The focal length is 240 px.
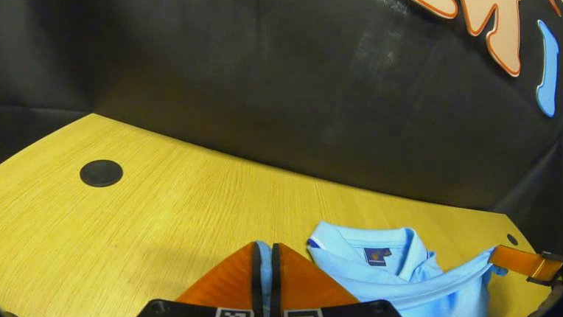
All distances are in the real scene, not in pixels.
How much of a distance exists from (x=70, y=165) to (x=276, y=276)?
260 millimetres

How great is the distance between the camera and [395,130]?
0.300m

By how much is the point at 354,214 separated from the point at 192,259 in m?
0.202

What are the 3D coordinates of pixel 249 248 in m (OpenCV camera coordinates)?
(-0.019, 0.062, 0.132)

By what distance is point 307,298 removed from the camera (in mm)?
86

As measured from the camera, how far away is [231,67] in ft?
0.851

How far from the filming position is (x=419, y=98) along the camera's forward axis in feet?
0.909

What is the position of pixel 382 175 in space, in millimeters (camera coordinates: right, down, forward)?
(154, 31, 337)

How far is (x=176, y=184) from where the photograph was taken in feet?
0.772

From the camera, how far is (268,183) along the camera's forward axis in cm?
29.0

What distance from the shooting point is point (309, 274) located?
0.107 metres

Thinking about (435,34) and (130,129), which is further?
(130,129)

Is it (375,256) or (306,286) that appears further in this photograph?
(375,256)

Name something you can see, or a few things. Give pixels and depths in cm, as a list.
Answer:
- wooden table (109,231): 15.1 cm
- light blue shirt (427,289): 16.9 cm

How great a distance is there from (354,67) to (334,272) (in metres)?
0.257

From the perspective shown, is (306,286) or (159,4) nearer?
(306,286)

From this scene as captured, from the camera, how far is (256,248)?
13.3 centimetres
